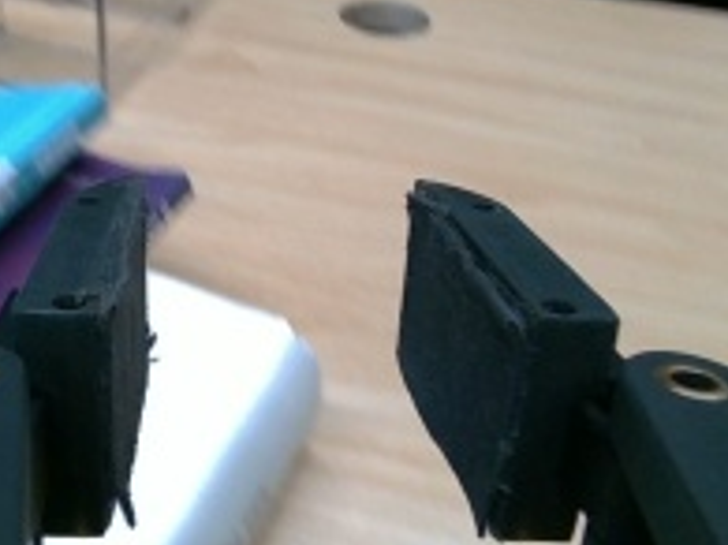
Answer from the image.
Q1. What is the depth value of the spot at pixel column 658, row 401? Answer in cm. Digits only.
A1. 7.3

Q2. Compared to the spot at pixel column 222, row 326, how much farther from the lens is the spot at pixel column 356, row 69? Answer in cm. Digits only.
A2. 20.1

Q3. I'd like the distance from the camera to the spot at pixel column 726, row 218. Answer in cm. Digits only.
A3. 33.1

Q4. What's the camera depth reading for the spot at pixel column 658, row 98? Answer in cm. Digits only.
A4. 40.4

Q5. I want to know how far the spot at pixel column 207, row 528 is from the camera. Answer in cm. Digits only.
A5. 15.8

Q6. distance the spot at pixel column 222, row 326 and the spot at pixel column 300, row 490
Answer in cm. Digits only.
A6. 4.8

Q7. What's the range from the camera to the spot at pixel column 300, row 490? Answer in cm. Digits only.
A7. 20.9

